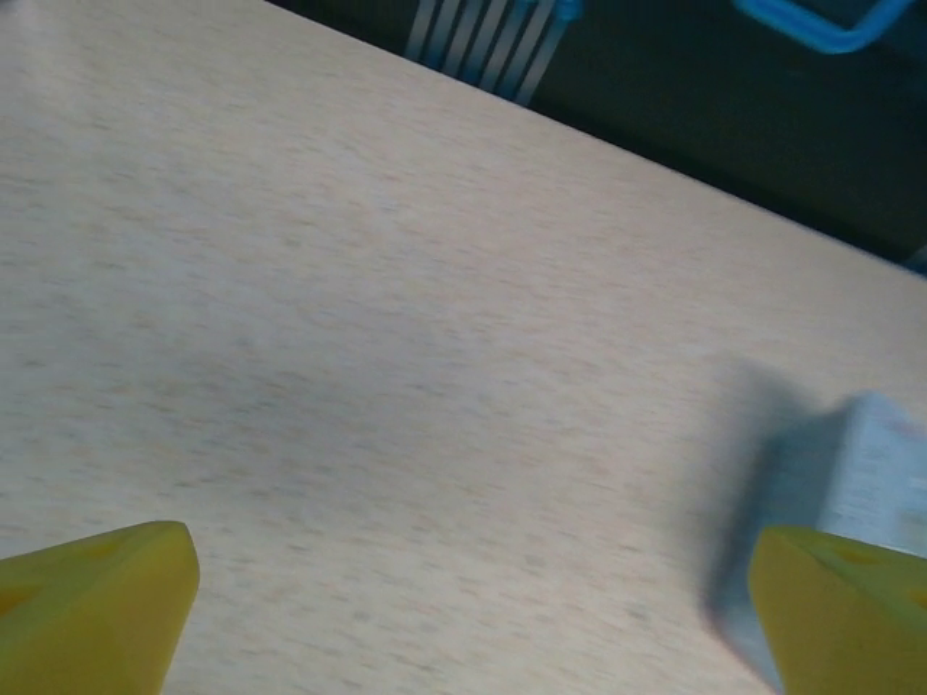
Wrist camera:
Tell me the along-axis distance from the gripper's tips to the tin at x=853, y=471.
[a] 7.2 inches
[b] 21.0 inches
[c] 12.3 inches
a
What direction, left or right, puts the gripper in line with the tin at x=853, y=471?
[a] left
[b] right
b
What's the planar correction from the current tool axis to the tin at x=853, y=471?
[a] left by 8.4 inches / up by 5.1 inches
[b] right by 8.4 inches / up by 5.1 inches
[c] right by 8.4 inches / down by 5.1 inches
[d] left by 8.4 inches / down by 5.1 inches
c
